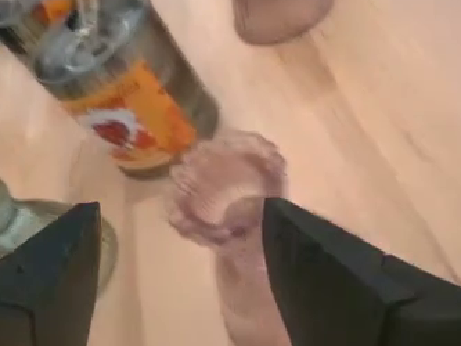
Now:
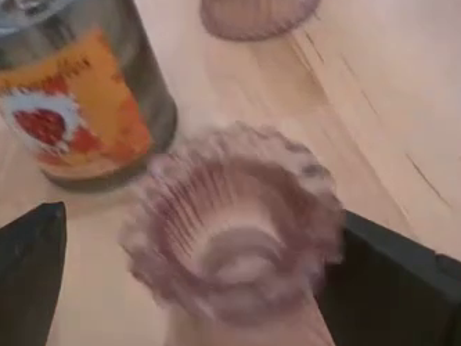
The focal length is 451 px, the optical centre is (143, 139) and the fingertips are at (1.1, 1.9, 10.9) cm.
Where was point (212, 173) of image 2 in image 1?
[220, 161]
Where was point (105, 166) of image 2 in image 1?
[162, 157]
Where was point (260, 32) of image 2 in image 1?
[283, 36]
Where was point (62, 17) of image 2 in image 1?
[117, 55]
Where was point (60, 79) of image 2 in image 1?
[119, 98]
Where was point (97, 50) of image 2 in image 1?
[143, 74]
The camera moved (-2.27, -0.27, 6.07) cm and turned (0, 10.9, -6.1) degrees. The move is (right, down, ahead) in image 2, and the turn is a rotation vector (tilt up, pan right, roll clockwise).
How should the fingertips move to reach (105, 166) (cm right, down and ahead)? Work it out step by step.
Match in image 1: (162, 157)
Lens distortion: small
Corrected for the turn = (162, 157) rotated by (0, -10.9, 6.1) degrees = (74, 155)
Shift in x = 74 − 105 = -31 px
Pixels from centre = 74 − 143 = -69 px
Depth = (focal length × move right − pixels from centre × move ahead) ÷ shift = (451 × (-2.27) − (-69) × 6.07) ÷ (-31) = (-1023.77 − (-418.83)) ÷ (-31) = -604.94 ÷ (-31) = 19.5 cm
Right of the camera = (x − centre x) × depth ÷ focal length = (105 − 143) × 19.5 ÷ 451 = -1.6 cm
Down from the camera = (y − centre y) × depth ÷ focal length = (166 − 139) × 19.5 ÷ 451 = 1.2 cm
Offset = (right, down, depth) − fingertips = (-1.6, 1.2, 19.5) − (1.1, 1.9, 10.9) = (-2.7, -0.7, 8.6) cm
Between the fingers? no
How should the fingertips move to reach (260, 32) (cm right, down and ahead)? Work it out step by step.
Match in image 1: (283, 36)
Lens distortion: small
Corrected for the turn = (283, 36) rotated by (0, -10.9, 6.1) degrees = (203, 51)
Shift in x = 203 − 260 = -57 px
Pixels from centre = 203 − 143 = 60 px
Depth = (focal length × move right − pixels from centre × move ahead) ÷ shift = (451 × (-2.27) − 60 × 6.07) ÷ (-57) = (-1023.77 − 364.2) ÷ (-57) = -1387.97 ÷ (-57) = 24.4 cm
Right of the camera = (x − centre x) × depth ÷ focal length = (260 − 143) × 24.4 ÷ 451 = 6.3 cm
Down from the camera = (y − centre y) × depth ÷ focal length = (32 − 139) × 24.4 ÷ 451 = -5.8 cm
Offset = (right, down, depth) − fingertips = (6.3, -5.8, 24.4) − (1.1, 1.9, 10.9) = (5.2, -7.7, 13.5) cm
Between the fingers? no
